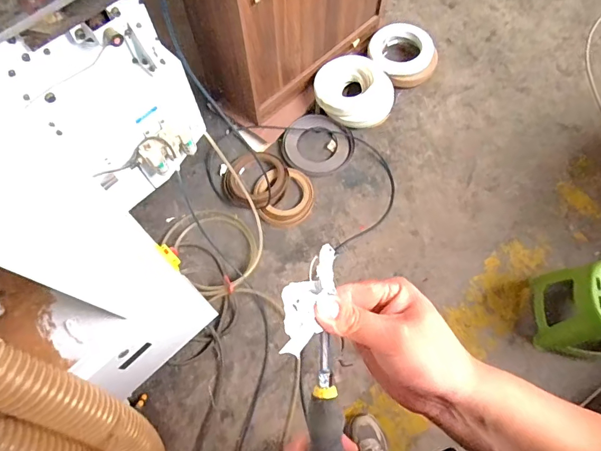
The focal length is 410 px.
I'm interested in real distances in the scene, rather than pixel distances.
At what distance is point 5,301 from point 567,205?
6.325ft

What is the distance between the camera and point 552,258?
5.195 ft

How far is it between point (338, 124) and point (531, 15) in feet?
4.775

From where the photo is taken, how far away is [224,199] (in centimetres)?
172.3

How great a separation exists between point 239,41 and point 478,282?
3.992 feet

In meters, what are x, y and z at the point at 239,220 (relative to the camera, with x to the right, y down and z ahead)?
(-0.251, -0.021, 1.671)

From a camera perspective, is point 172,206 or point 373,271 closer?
point 373,271

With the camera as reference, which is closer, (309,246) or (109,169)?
(109,169)

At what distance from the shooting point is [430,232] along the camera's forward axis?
5.393 ft

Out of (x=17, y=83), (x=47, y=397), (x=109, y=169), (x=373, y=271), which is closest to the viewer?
(x=47, y=397)

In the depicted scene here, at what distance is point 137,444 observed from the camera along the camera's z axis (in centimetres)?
97.8

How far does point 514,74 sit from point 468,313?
1366mm

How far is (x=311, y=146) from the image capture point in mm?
1804

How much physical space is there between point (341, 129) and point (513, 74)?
1011mm

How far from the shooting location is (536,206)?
1.644 metres

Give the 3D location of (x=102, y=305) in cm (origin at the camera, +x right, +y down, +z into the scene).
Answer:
(-45.4, 18.4, 93.4)

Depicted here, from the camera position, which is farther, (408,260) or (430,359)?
(408,260)

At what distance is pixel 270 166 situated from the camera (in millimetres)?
1706

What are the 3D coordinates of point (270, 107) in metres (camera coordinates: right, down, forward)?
(-0.128, -0.498, 1.717)

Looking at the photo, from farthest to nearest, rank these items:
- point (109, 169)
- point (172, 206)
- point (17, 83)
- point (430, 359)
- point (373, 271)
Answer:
point (172, 206) → point (373, 271) → point (109, 169) → point (17, 83) → point (430, 359)

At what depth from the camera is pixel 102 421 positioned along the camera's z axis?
896 mm

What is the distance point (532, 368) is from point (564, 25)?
195.4 cm

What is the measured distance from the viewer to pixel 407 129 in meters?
1.863
